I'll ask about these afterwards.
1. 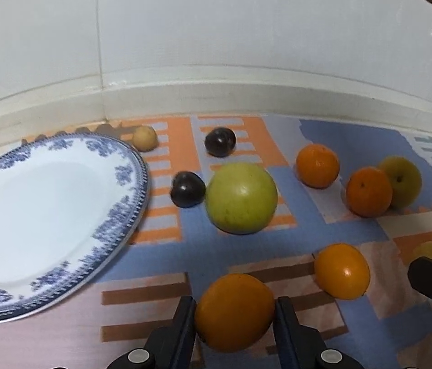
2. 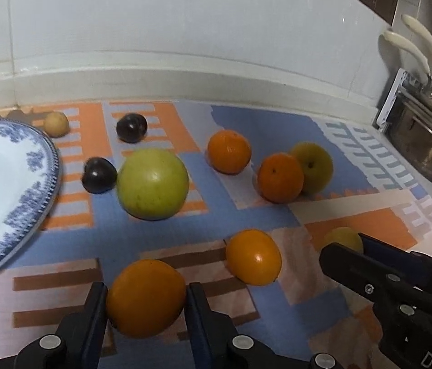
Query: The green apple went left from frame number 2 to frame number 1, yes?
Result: No
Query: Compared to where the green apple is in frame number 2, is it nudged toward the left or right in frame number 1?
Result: Right
